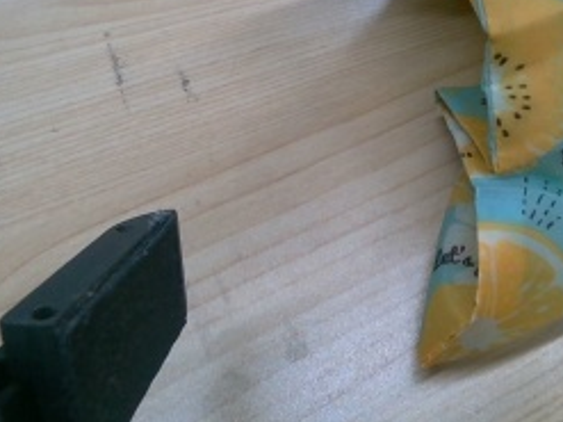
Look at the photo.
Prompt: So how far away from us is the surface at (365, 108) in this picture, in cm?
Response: 16.6 centimeters

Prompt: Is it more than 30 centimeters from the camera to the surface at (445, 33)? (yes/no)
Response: no

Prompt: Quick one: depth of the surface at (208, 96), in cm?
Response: 17.6 centimeters

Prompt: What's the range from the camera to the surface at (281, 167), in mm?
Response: 158 millimeters

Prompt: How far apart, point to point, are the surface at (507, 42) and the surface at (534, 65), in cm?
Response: 1.0 centimeters

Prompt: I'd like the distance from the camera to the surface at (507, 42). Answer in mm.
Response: 110 millimeters

